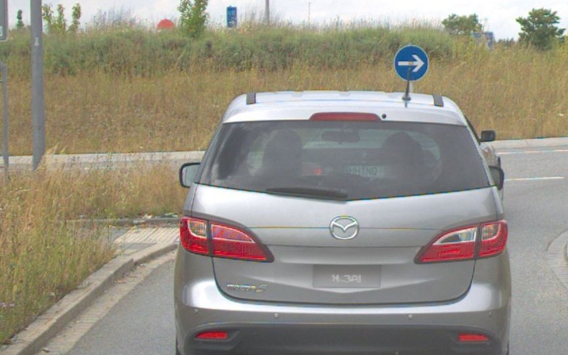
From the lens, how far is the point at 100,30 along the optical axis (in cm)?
4710

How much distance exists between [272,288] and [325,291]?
0.26 meters

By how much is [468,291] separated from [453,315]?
0.15 metres

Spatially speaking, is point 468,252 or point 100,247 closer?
point 468,252

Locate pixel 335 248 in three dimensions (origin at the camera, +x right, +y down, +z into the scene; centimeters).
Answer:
(25, 34, 1140)

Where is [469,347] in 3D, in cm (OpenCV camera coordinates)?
(90, 82, 1140)

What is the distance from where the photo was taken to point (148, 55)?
4399cm

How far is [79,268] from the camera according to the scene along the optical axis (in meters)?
17.2

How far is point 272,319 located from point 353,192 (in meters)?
0.73

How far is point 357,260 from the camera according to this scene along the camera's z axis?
37.4 feet

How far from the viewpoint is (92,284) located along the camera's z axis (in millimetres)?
17056

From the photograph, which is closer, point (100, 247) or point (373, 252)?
point (373, 252)

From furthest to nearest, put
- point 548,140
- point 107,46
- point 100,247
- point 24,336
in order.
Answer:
point 107,46
point 548,140
point 100,247
point 24,336

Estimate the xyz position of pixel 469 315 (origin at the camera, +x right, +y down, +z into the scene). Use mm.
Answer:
(901, 665, 11395)

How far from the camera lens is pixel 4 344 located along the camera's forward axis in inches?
531

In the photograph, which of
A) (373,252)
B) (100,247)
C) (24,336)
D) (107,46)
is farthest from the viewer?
(107,46)

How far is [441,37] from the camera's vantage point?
4689 centimetres

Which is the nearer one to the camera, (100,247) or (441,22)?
(100,247)

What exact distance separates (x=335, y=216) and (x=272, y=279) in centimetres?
44

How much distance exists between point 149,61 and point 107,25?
3.74m

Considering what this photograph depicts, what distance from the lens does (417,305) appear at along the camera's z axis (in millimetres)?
11410

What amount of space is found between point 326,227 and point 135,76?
103ft

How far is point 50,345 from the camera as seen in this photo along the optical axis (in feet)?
46.5
